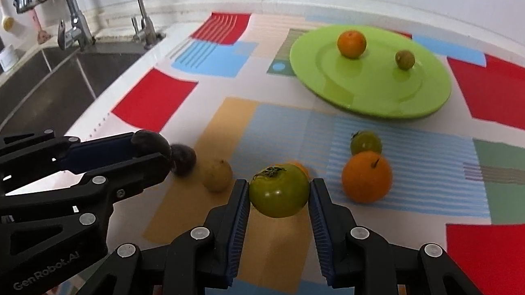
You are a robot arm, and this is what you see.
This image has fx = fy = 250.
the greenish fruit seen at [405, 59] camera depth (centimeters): 30.2
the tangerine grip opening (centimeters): 4.1
